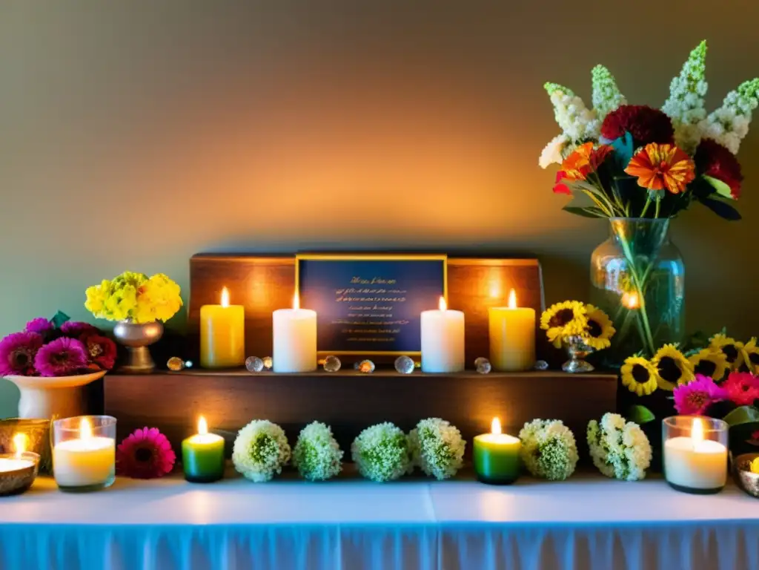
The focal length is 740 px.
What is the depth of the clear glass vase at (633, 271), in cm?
156.6
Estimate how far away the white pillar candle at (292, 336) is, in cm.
155.1
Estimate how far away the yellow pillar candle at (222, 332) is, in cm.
159.3
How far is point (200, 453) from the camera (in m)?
1.408
